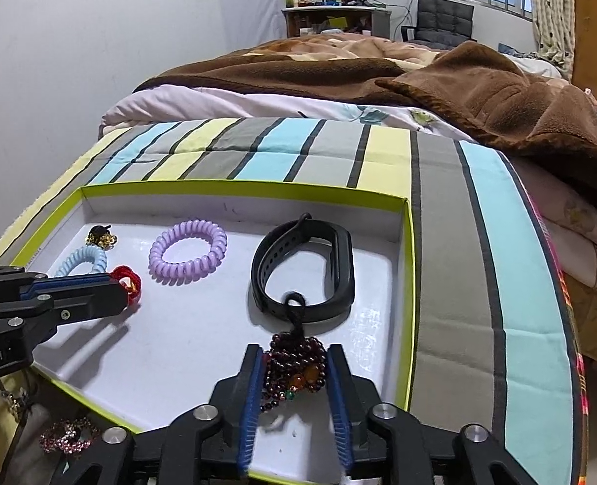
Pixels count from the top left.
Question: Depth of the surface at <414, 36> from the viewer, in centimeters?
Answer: Roughly 183.0 centimeters from the viewpoint.

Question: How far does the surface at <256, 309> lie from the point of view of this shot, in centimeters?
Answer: Roughly 15.8 centimeters from the viewpoint.

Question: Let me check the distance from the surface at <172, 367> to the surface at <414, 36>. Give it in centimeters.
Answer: I'd say 256.9 centimeters.

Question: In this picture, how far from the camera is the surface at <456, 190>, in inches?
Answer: Looks like 9.0 inches.

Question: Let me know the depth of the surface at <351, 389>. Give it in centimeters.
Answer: The depth is 8.6 centimeters.

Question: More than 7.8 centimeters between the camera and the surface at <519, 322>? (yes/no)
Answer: yes

